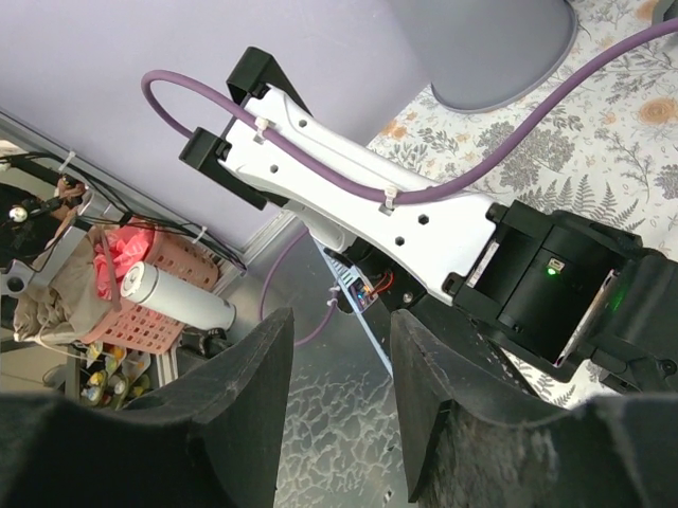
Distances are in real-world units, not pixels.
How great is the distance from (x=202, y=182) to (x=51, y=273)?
31.0 centimetres

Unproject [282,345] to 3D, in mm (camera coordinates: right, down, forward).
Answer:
(-15, 24, 120)

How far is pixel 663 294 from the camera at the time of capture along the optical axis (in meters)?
0.191

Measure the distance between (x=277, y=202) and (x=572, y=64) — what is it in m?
0.536

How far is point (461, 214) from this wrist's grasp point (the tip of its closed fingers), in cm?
13.2

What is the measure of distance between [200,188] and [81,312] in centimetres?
30.8

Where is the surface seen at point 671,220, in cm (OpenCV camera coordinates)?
(36.4, -3.7, 49.4)

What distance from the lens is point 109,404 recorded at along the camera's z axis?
2.394 metres

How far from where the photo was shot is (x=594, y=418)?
0.110 ft

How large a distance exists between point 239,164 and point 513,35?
0.524 metres

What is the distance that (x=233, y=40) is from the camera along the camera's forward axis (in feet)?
2.414

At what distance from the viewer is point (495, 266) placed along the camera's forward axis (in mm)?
249

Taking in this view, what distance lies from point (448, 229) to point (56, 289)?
2.719 feet

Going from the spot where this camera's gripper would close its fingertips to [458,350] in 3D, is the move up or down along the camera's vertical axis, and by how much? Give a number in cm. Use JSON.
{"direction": "down", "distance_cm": 10.4}

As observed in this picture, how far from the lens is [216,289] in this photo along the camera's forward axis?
3.235 ft

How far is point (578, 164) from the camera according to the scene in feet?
1.940

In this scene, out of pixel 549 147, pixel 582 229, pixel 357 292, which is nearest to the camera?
pixel 582 229

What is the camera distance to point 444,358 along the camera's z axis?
98mm

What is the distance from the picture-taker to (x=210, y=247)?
927 mm

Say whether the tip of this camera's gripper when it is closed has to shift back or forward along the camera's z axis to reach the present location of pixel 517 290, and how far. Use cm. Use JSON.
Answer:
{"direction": "forward", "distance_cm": 9.0}

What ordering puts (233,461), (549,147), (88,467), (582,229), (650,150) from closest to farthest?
(88,467), (233,461), (582,229), (650,150), (549,147)

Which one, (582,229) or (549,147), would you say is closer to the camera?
(582,229)

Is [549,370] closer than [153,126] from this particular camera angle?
Yes

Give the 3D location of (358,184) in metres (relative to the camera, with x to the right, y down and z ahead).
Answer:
(0.012, -0.041, 0.269)

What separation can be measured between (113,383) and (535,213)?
268.8 centimetres

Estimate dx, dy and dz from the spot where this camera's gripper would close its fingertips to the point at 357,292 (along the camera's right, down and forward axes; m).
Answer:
(0.029, 0.042, 0.582)

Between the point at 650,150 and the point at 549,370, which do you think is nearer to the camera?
the point at 549,370
